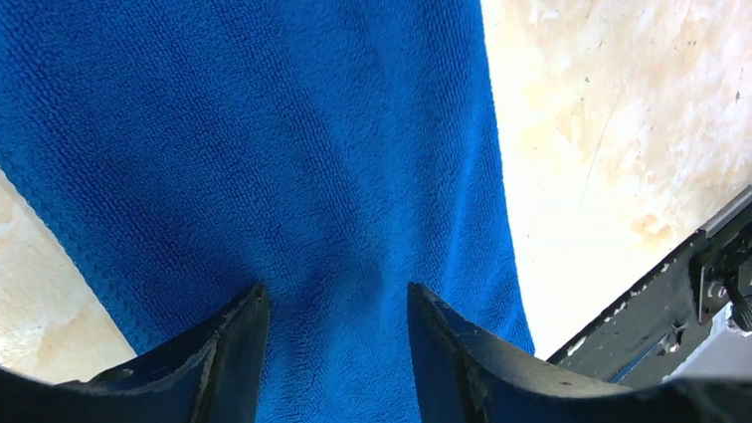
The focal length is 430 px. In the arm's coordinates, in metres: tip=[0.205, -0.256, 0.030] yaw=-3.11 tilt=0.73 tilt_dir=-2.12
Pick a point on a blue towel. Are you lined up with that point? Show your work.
Blue towel: pixel (238, 141)
Going straight down, the gripper lands at: (320, 280)
Error right in the picture ≈ -0.028 m
Error up in the picture ≈ 0.051 m
Picture right, in the arm's axes = (cos(yaw), sin(yaw)) = (cos(-3.11), sin(-3.11)) = (-1.000, -0.032)
Picture up, in the arm's axes = (-sin(yaw), cos(yaw)) = (0.032, -1.000)
Move = error right · picture right + error up · picture up = -0.028 · (-1.000, -0.032) + 0.051 · (0.032, -1.000) = (0.030, -0.050) m
Target = tip + move = (0.205, -0.256) + (0.030, -0.050) = (0.235, -0.306) m
Distance to move = √(0.030² + (-0.050)²) = 0.058 m
Lined up (within 0.02 m)? 0.058 ≥ 0.02, so no
